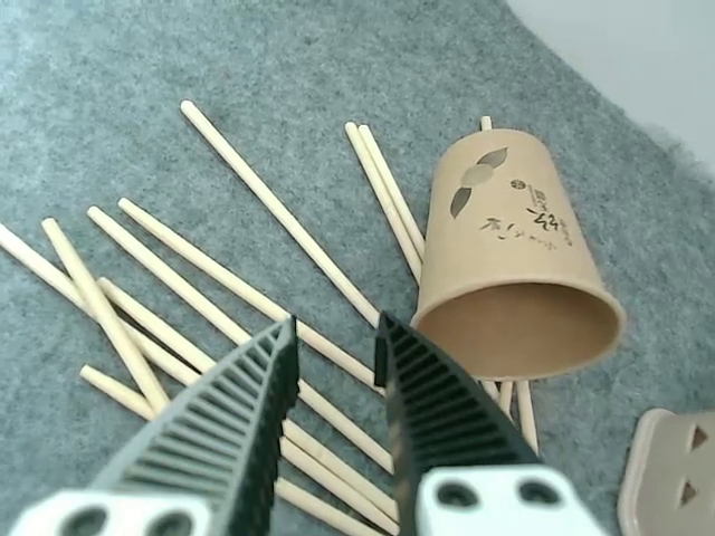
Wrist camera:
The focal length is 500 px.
Please report the distance between the lens and pixel (36,370). Answer in cm. Format: JSON
Answer: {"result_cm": 16.3}
I want to know how far pixel (645,96) is from the camera. Answer in cm. Format: JSON
Answer: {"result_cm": 30.7}
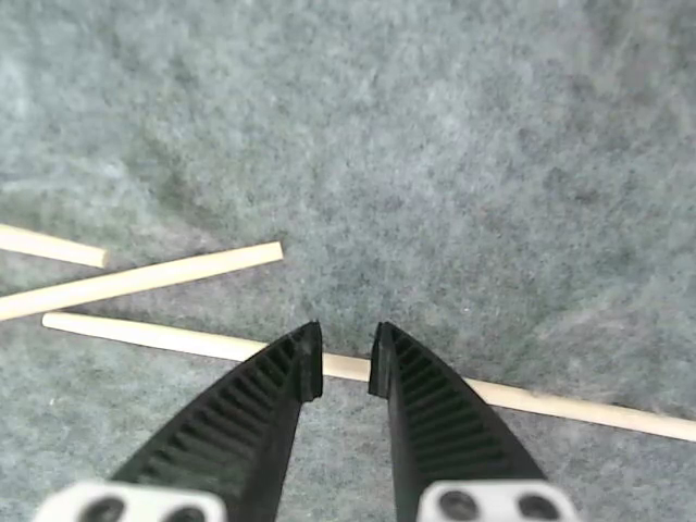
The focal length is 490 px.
Please report the distance between the lens and pixel (134,389). Answer in cm. Format: JSON
Answer: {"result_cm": 13.6}
I want to know how far pixel (622,23) is from the camera. Answer in cm. Format: JSON
Answer: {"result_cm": 11.8}
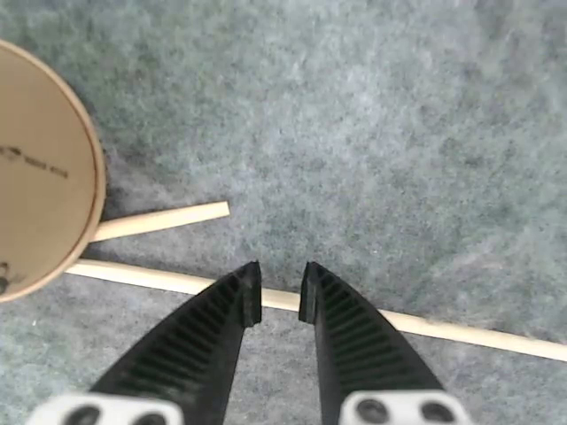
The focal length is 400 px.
Please report the distance between the lens and pixel (178,15). Answer in cm. Format: JSON
Answer: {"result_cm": 11.2}
I want to know how far pixel (121,44) is from the camera. Answer in cm. Format: JSON
Answer: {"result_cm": 11.3}
